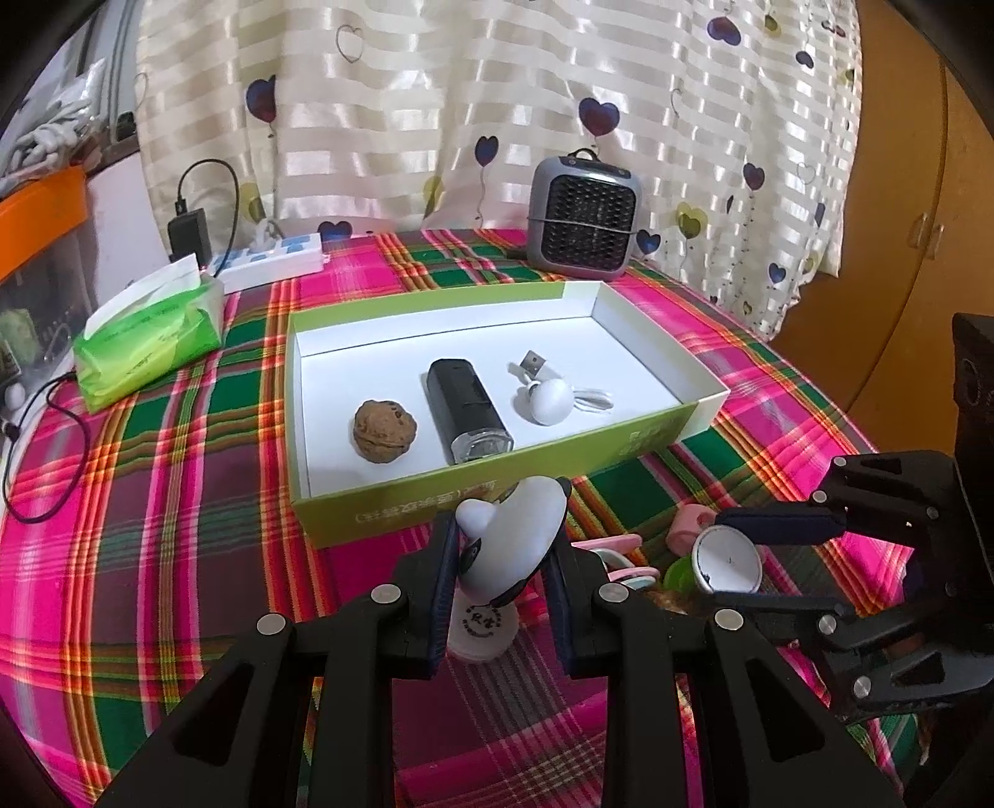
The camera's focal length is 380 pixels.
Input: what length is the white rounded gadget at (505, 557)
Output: about 4.3 cm
